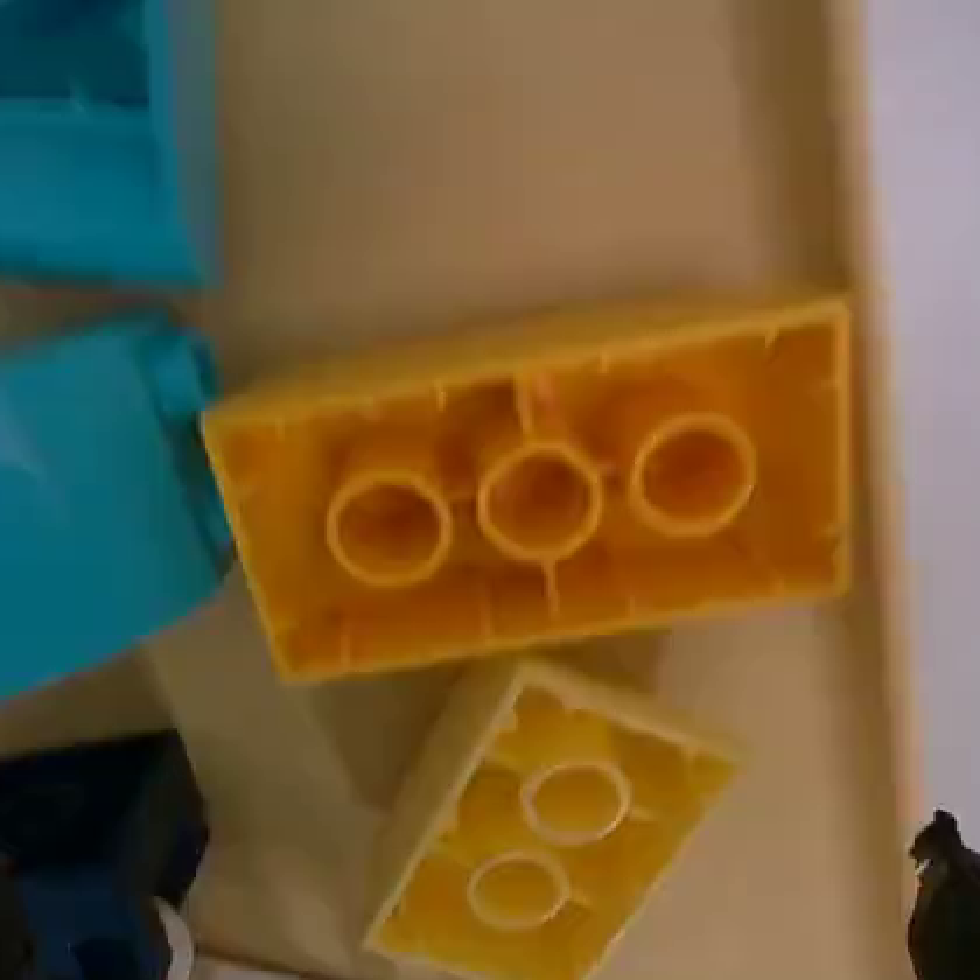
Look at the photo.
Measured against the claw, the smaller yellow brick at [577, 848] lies right.
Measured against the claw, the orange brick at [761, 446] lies right.
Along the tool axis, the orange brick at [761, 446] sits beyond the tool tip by 26 millimetres.
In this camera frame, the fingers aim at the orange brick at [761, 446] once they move up.
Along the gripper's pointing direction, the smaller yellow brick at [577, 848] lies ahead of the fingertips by 25 millimetres.
